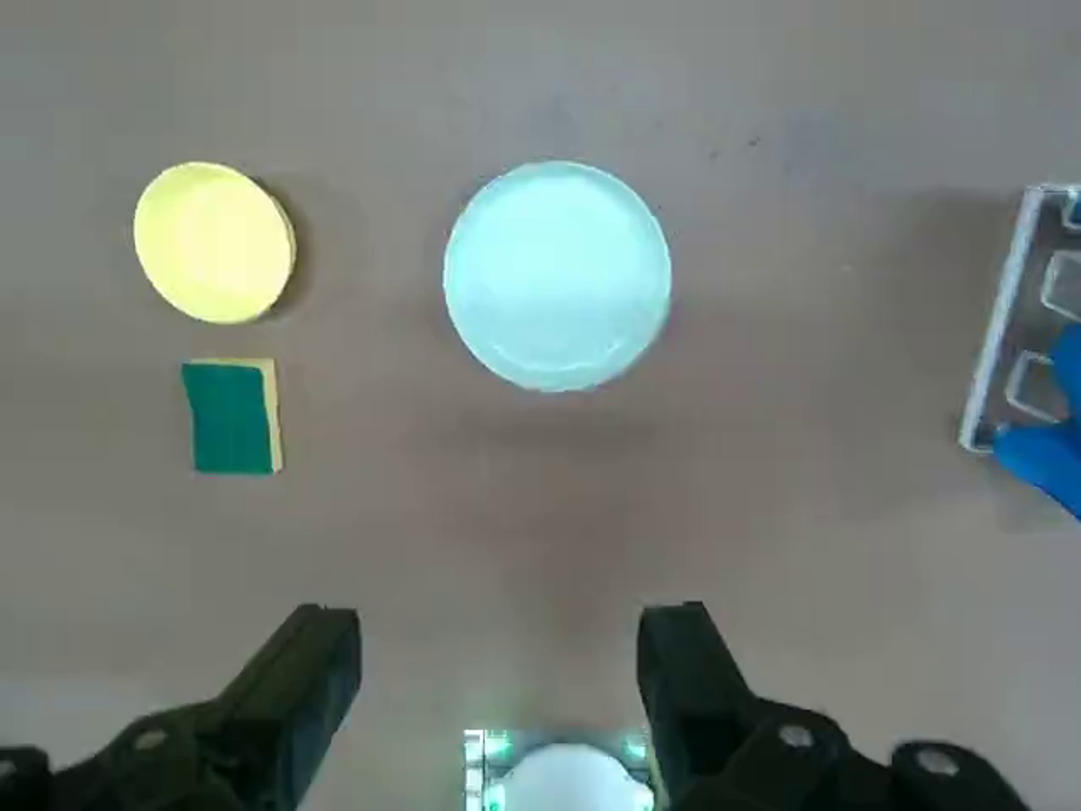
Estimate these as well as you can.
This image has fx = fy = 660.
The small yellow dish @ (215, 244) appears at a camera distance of 21.1 inches.
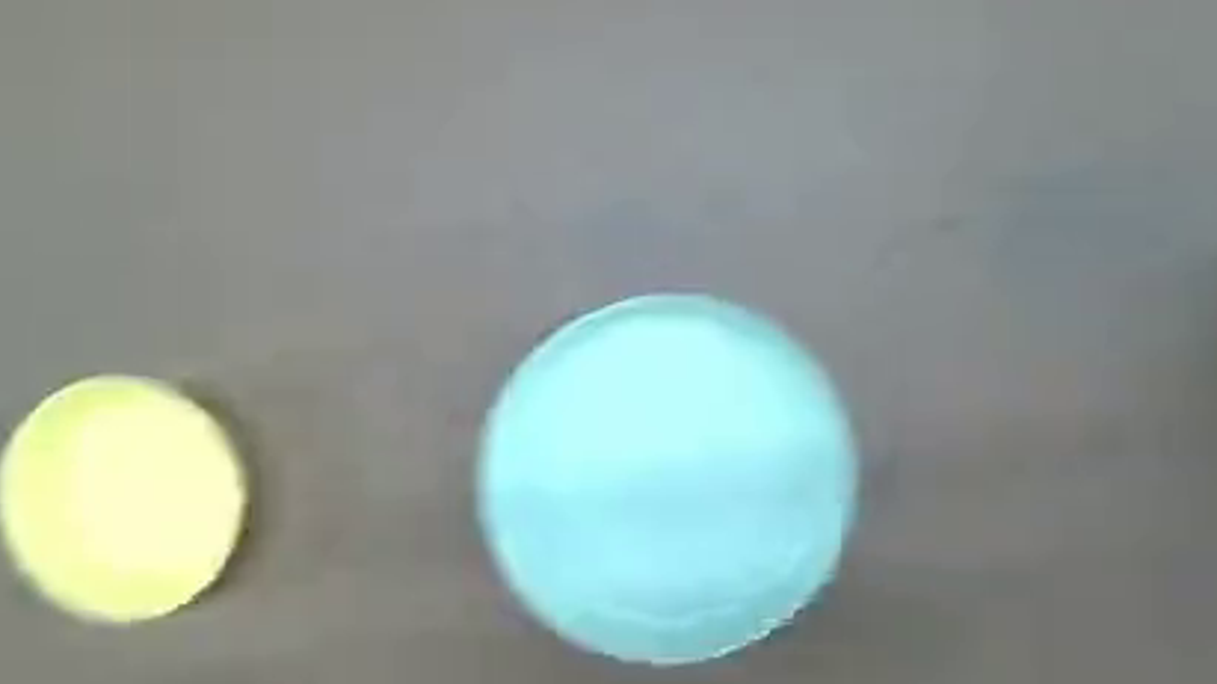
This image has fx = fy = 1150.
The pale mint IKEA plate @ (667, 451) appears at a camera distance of 23.0 inches.
